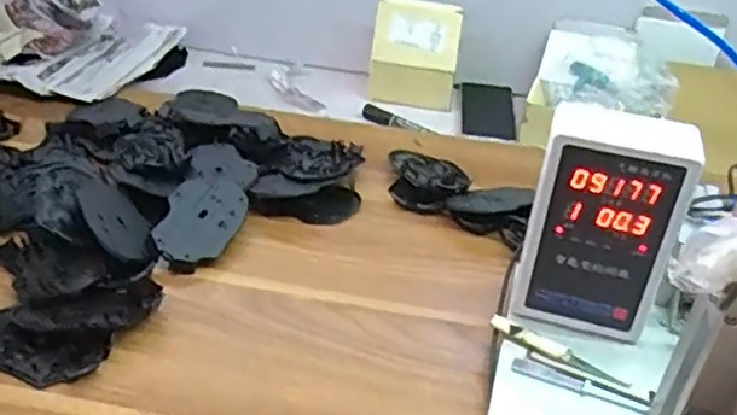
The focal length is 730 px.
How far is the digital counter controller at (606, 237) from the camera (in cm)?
58.4
